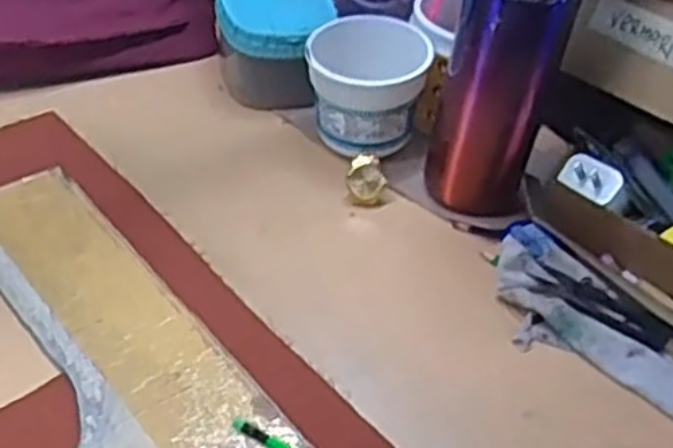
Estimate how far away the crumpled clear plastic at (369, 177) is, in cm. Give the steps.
Edge pixels: (366, 154), (366, 206)
Physical size ≈ 3.9 cm
Size in pixels = 206 − 154 = 52 px
Focal length ≈ 880 px
Distance = focal length × physical size / size in pixels = 880 × 3.9 / 52 = 66.0 cm
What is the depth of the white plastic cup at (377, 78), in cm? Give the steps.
Edge pixels: (377, 14), (377, 158)
Physical size ≈ 11.0 cm
Size in pixels = 158 − 14 = 144 px
Distance = focal length × physical size / size in pixels = 880 × 11.0 / 144 = 67.2 cm
